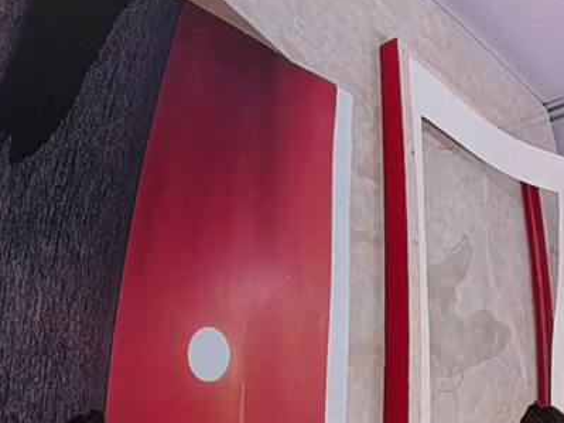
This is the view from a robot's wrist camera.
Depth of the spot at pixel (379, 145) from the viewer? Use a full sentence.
Looking through the camera, the spot at pixel (379, 145) is about 0.392 metres away.
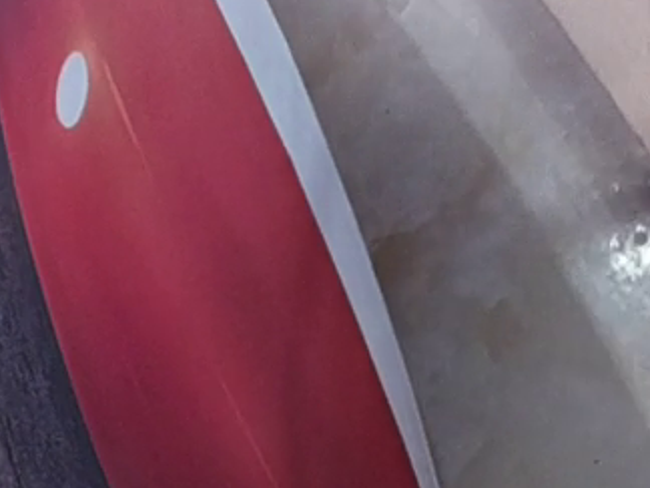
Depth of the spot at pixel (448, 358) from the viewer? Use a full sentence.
Looking through the camera, the spot at pixel (448, 358) is about 0.139 metres away.
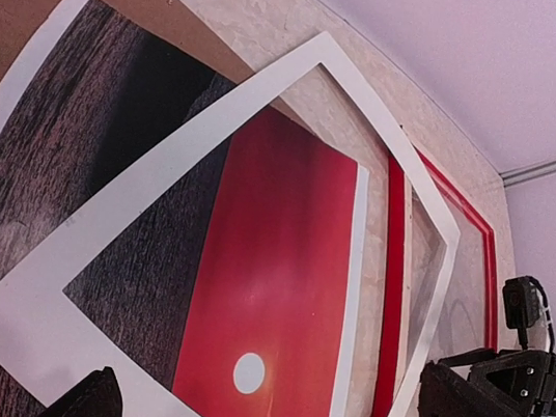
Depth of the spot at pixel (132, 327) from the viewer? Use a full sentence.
Looking through the camera, the spot at pixel (132, 327) is about 0.175 metres away.
